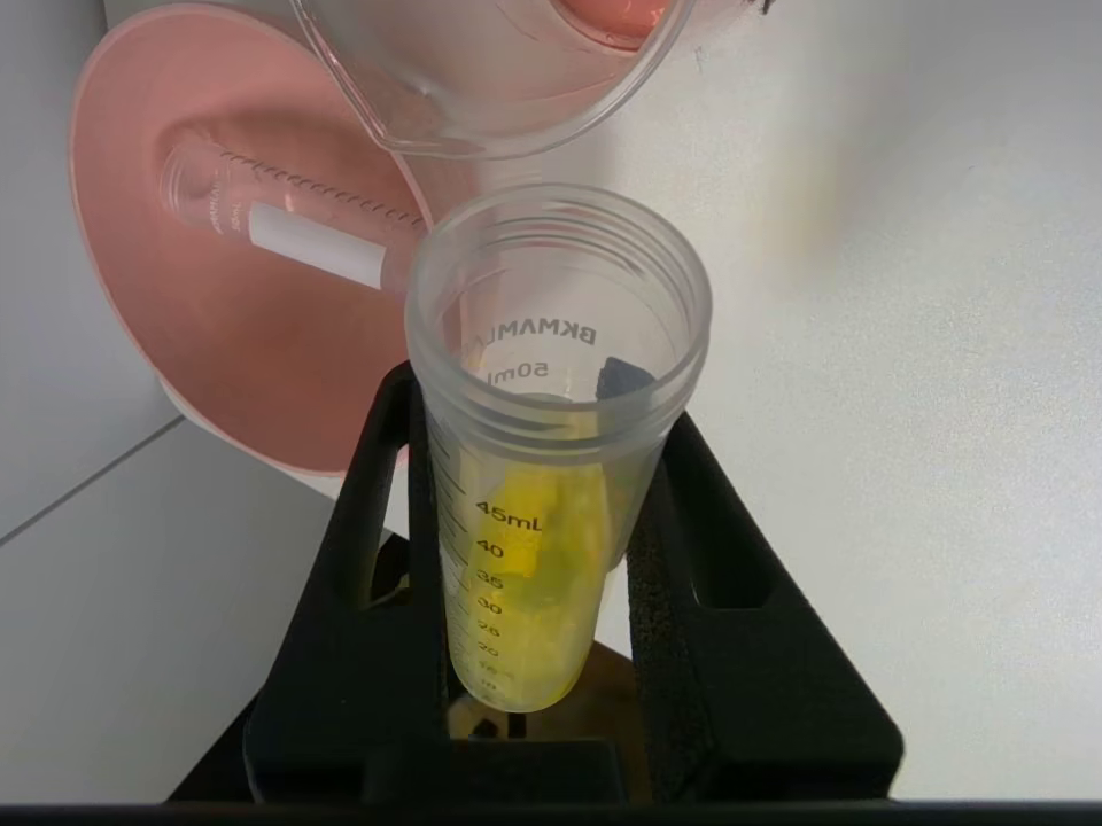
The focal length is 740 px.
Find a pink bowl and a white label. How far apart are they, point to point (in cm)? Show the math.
Pink bowl: at (266, 340), depth ≈ 29.6 cm
White label: at (287, 233), depth ≈ 24.3 cm
Gap in the image plane ≈ 3.7 cm
Depth gap = 29.6 - 24.3 = 5.3 cm
Total distance = √(gap in the image plane² + depth gap²) = √(3.7² + 5.3²) = 6.5 cm
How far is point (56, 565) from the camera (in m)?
0.399
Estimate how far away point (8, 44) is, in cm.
27.0
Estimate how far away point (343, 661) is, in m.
0.073
